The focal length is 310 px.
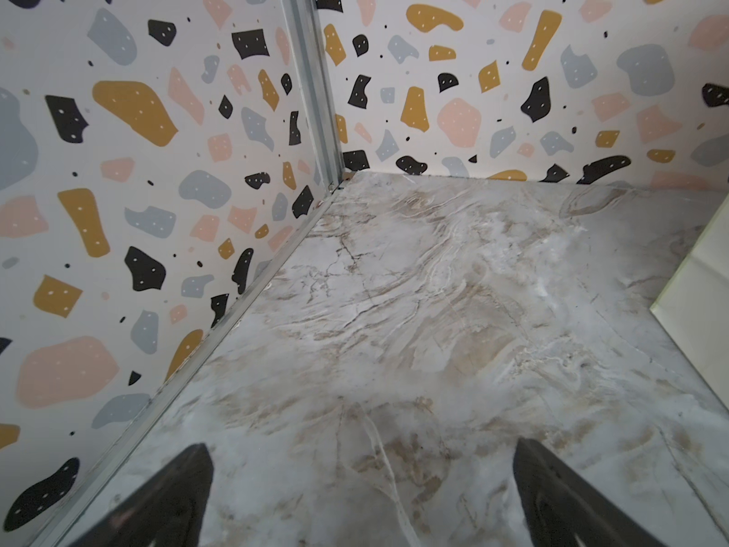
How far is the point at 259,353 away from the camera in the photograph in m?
0.26

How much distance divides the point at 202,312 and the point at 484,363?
0.982 ft

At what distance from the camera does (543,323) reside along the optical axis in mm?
244

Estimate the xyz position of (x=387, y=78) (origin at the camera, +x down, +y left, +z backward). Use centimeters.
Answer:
(-24.6, -3.0, -42.2)

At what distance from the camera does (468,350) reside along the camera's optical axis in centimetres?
23.7

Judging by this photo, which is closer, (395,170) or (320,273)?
(320,273)

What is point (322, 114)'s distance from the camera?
0.47 meters

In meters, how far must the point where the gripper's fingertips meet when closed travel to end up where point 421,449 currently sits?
0.12

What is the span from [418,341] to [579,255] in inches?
7.12

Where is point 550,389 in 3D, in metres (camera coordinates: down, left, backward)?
(0.074, -0.128, -0.207)

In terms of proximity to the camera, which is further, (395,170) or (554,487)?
(395,170)

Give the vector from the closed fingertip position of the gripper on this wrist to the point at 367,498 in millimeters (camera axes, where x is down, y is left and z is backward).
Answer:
(71, -2, -83)

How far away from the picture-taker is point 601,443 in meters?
0.18

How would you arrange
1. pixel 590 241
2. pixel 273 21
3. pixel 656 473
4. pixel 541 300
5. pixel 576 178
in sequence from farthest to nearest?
pixel 576 178
pixel 273 21
pixel 590 241
pixel 541 300
pixel 656 473

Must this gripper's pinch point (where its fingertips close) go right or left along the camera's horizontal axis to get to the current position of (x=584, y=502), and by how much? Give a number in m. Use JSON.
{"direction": "right", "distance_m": 0.049}

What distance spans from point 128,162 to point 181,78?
3.61 inches

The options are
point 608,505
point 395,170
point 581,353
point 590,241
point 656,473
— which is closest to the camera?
point 608,505

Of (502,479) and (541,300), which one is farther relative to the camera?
(541,300)

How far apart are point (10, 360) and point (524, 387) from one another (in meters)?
0.36

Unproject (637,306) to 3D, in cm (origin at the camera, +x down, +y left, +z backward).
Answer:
(2.5, -22.0, -24.5)

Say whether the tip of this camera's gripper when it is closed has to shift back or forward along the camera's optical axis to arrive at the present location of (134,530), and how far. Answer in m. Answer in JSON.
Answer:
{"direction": "back", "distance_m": 0.029}

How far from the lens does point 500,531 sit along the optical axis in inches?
6.20

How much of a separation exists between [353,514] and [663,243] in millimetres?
349

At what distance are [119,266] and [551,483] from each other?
32.7 centimetres

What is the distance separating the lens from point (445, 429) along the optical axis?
0.649 feet

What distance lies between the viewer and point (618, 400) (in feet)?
0.64

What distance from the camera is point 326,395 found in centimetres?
22.6
